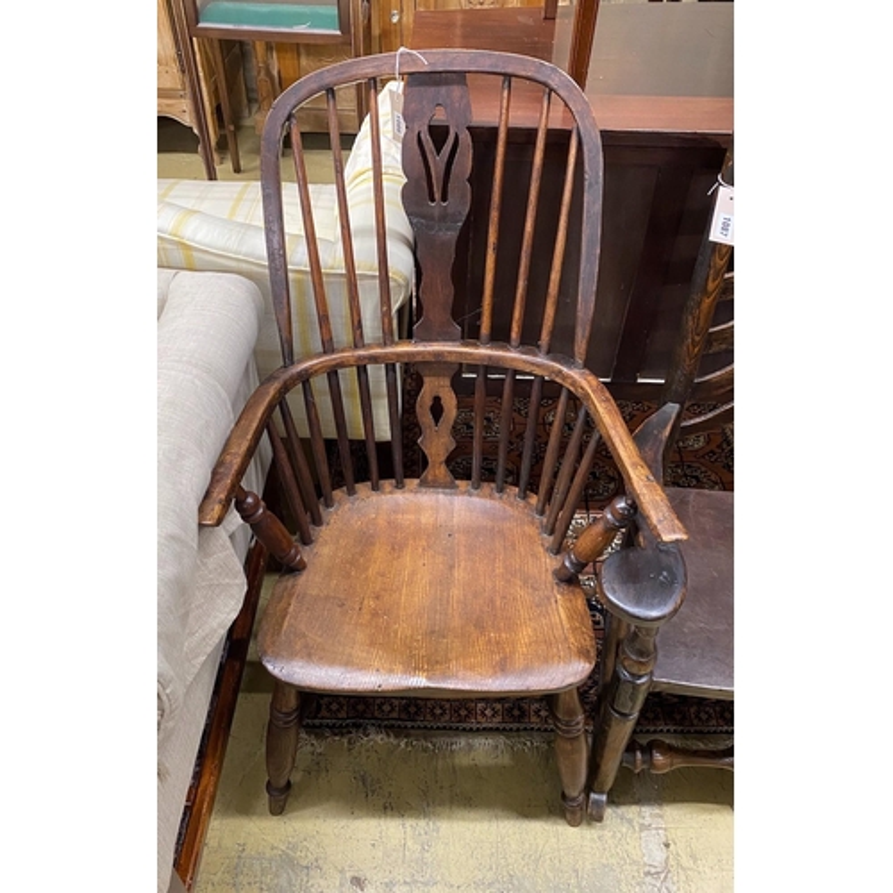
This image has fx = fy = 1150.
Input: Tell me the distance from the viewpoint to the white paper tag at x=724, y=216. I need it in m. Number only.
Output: 1.5
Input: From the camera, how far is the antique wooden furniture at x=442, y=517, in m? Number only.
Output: 1.7
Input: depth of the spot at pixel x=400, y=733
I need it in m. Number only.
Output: 1.9
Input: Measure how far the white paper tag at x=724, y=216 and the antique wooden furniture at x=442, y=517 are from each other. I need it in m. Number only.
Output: 0.6
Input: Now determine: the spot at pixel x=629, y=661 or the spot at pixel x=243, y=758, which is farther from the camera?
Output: spot at pixel x=243, y=758
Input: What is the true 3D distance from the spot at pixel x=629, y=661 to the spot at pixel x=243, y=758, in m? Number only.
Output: 0.7
